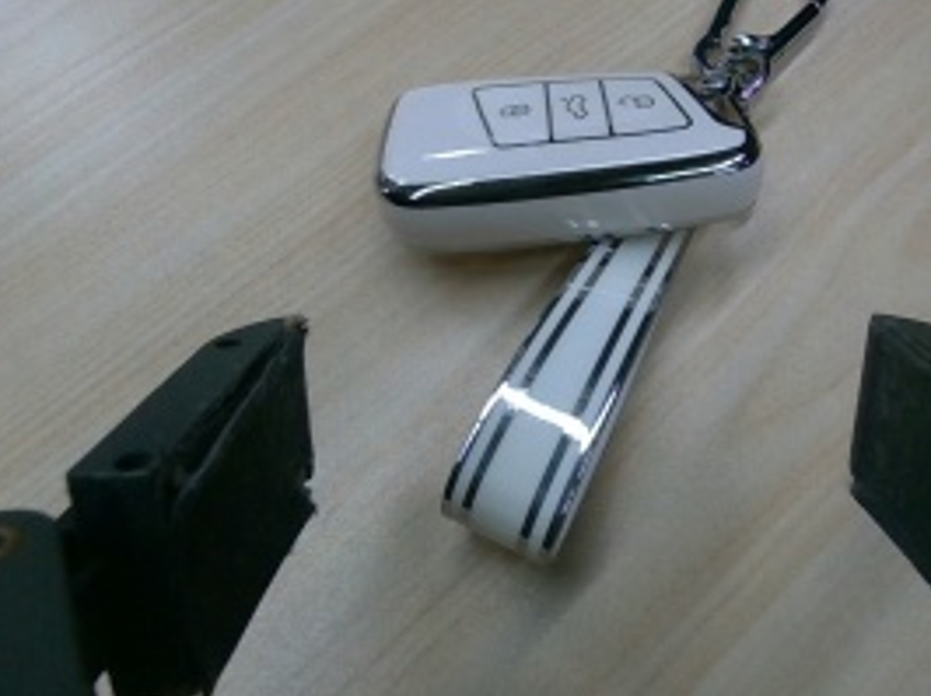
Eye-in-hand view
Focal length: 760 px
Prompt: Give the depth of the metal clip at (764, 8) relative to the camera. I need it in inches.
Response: around 6.8in

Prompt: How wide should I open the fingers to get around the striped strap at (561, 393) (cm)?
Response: around 1.8cm

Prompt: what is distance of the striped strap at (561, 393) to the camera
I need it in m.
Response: around 0.115m

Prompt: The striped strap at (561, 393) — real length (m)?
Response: around 0.053m

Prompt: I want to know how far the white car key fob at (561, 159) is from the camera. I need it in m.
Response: around 0.125m

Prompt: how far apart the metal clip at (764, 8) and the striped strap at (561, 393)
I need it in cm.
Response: around 11.0cm

